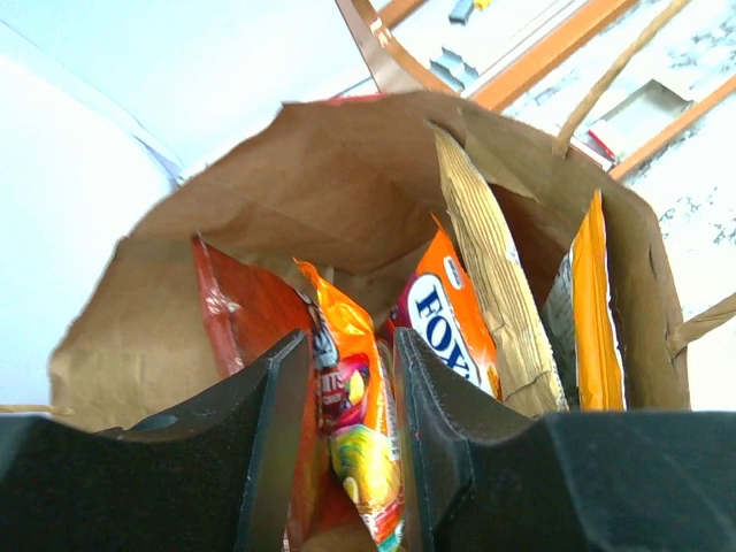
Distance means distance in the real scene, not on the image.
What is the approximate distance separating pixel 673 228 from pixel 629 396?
0.30 meters

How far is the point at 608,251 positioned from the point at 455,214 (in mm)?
71

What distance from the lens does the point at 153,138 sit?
577 mm

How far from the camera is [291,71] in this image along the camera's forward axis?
0.55m

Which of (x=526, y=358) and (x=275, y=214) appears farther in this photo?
(x=275, y=214)

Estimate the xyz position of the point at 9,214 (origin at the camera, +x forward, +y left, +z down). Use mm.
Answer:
(373, 303, -57)

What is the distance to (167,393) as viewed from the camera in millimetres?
285

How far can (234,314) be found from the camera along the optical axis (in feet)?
0.78

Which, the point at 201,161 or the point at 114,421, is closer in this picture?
the point at 114,421

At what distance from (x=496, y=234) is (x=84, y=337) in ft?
0.77

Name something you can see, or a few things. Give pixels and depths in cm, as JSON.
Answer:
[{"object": "orange packet", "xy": [339, 322], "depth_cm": 24.7}]

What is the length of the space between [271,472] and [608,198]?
126 millimetres

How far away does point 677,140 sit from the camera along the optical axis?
1.288 feet

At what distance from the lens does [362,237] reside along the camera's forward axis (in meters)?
0.35

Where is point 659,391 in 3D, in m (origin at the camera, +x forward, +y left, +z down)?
(0.120, -0.077, 0.029)

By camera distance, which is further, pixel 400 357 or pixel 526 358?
pixel 526 358

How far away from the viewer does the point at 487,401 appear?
3.33 inches

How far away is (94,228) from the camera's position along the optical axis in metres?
0.46
